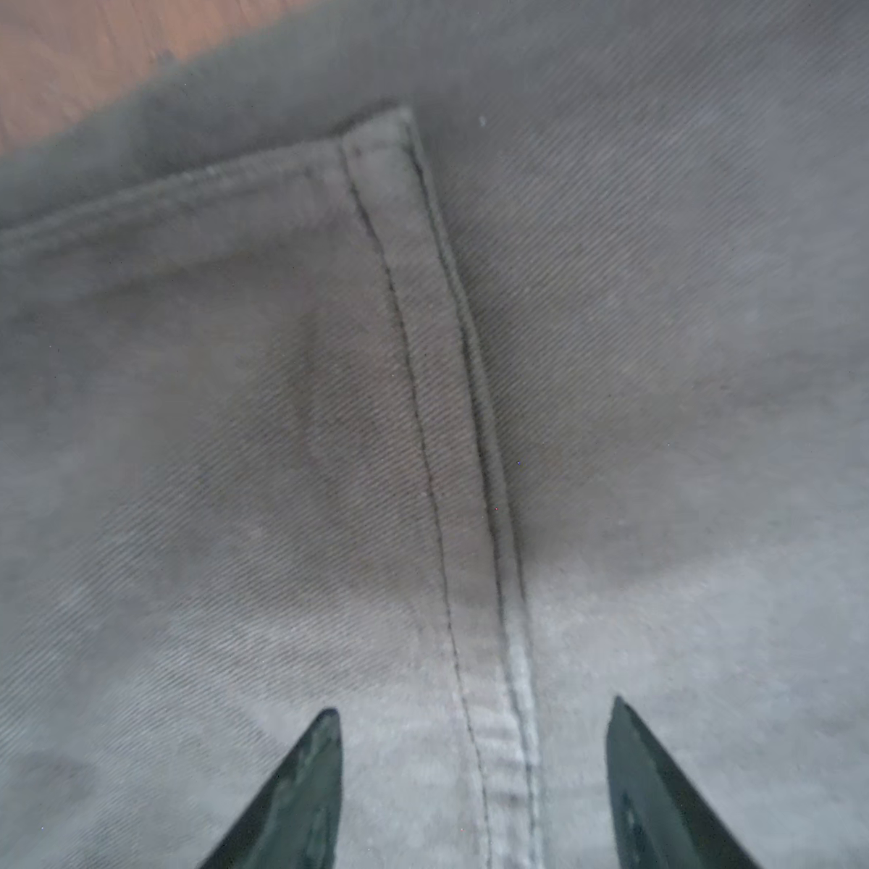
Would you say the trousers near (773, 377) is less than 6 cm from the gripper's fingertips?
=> nope
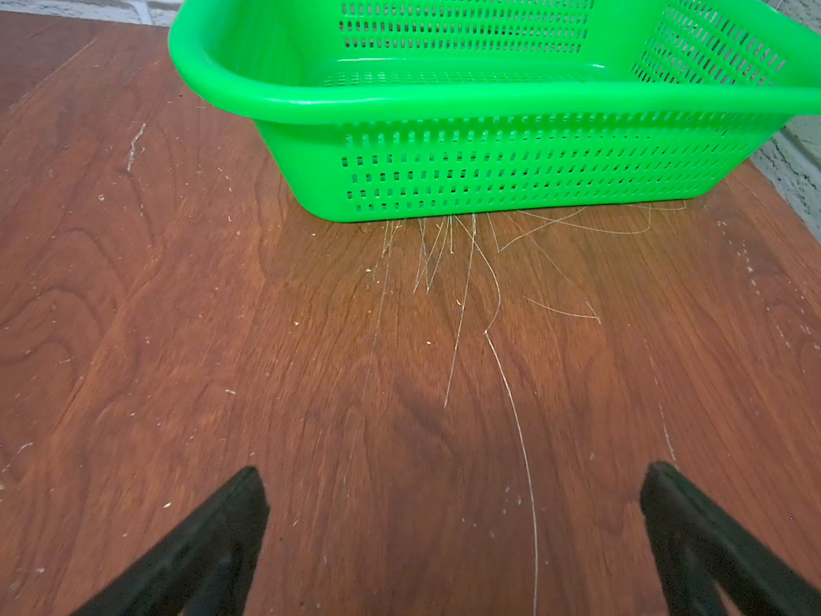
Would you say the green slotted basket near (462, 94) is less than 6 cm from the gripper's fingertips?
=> nope
